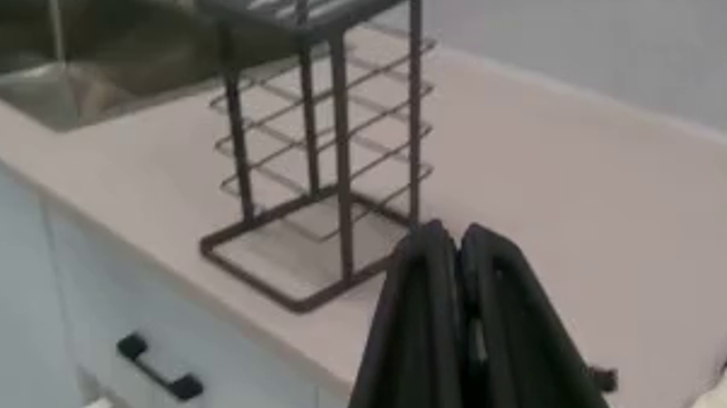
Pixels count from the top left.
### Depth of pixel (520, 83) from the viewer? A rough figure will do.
100 cm.

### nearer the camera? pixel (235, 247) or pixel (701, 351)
Pixel (701, 351).

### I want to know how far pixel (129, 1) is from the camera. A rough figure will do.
130 cm.

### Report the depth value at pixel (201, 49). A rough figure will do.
122 cm.

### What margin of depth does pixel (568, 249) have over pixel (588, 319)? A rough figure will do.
9 cm.

